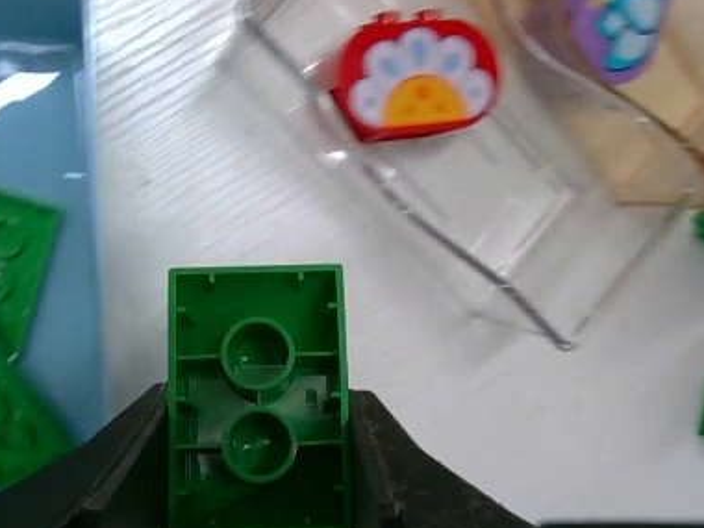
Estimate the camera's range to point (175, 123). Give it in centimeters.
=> 27.2 centimeters
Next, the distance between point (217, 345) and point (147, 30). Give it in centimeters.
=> 17.3 centimeters
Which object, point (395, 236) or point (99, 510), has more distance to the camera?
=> point (395, 236)
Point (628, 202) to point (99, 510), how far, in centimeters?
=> 30.3 centimeters
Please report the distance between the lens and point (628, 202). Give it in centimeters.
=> 33.7 centimeters
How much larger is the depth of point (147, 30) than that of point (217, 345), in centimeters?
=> 13.2 centimeters
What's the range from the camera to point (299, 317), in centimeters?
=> 13.8 centimeters
